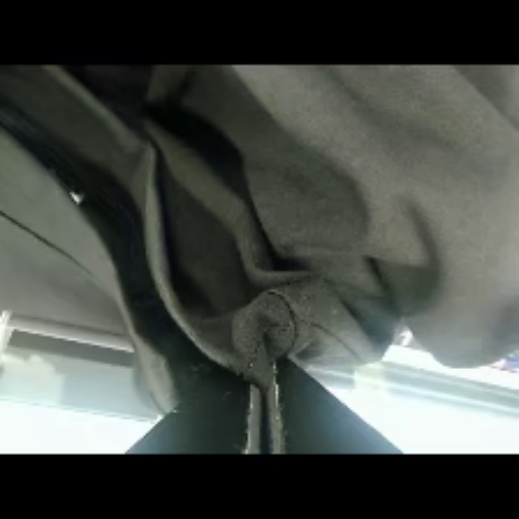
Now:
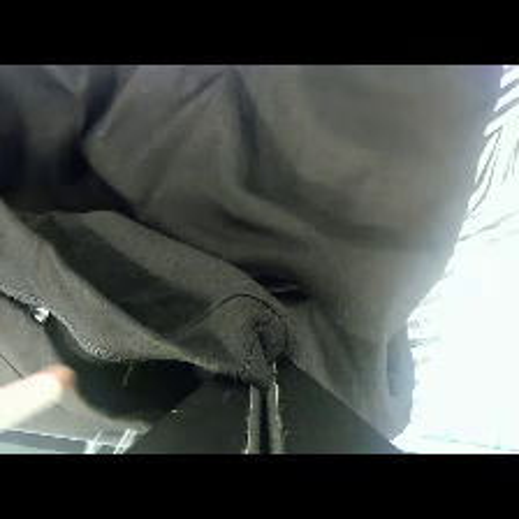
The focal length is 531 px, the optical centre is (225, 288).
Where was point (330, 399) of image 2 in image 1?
on the gripper
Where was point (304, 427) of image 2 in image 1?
on the gripper
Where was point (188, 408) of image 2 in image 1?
on the gripper
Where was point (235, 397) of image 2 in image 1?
on the gripper
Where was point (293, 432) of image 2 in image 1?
on the gripper
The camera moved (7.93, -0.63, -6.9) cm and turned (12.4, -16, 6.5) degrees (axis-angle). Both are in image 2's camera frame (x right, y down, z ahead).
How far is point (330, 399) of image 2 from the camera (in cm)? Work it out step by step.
Match in image 1: it moves with the camera, so can't triangulate
Depth ~ 12.9 cm
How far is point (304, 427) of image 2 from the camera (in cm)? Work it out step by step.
Match in image 1: it moves with the camera, so can't triangulate
Depth ~ 11.5 cm
